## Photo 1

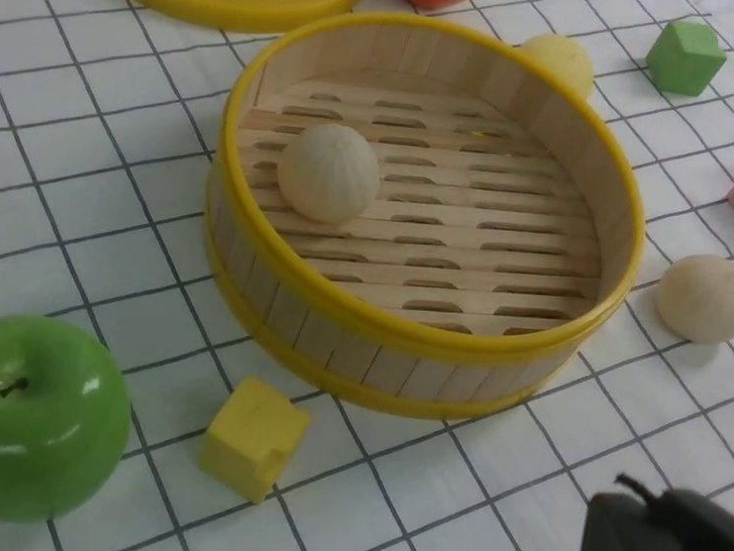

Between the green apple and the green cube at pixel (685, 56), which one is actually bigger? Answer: green apple
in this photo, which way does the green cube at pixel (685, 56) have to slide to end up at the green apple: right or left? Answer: left
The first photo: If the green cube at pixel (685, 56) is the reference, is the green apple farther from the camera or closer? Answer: closer
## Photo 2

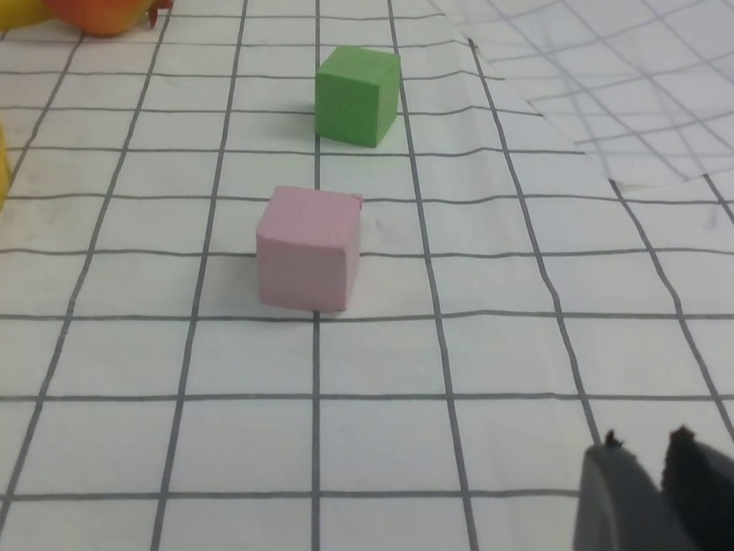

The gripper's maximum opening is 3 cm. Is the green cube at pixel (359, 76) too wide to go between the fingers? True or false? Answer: true
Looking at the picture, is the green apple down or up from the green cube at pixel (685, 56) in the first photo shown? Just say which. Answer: down
